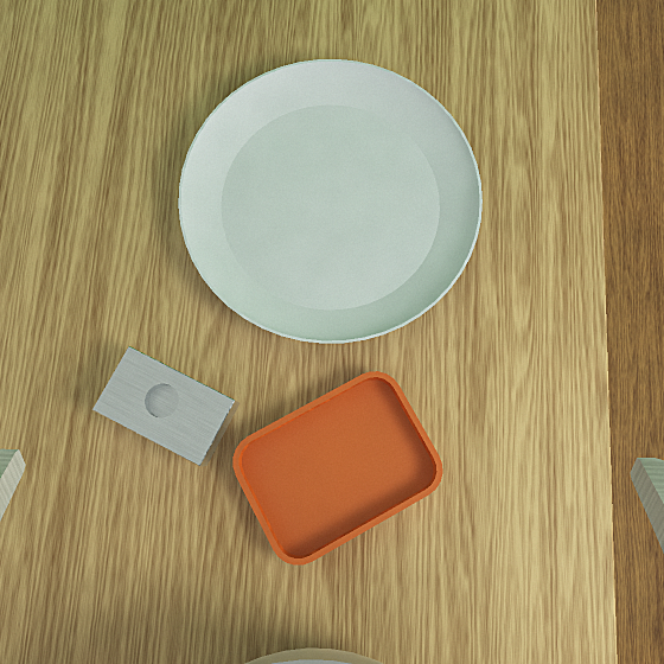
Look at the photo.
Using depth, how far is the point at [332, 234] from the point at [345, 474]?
About 17.2 cm.

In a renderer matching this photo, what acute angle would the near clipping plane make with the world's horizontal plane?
About 12°.

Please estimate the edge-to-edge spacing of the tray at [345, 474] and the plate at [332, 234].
About 2.2 cm.

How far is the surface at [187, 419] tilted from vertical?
About 90°.

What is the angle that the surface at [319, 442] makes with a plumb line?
About 90°.

